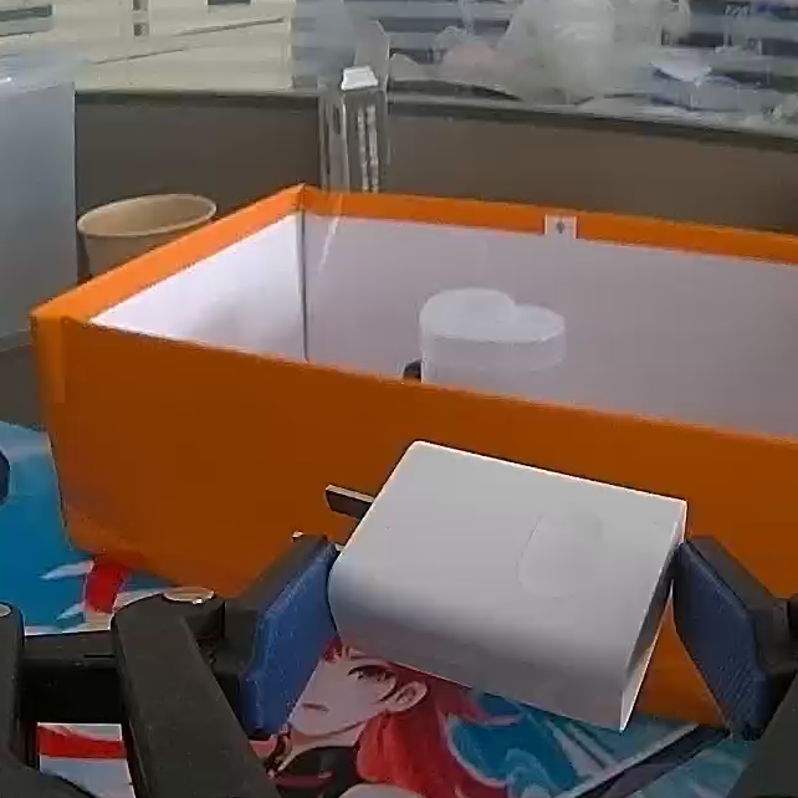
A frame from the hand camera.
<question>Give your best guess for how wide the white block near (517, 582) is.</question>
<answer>about 4.7 cm</answer>
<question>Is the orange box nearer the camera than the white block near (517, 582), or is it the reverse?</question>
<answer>the white block</answer>
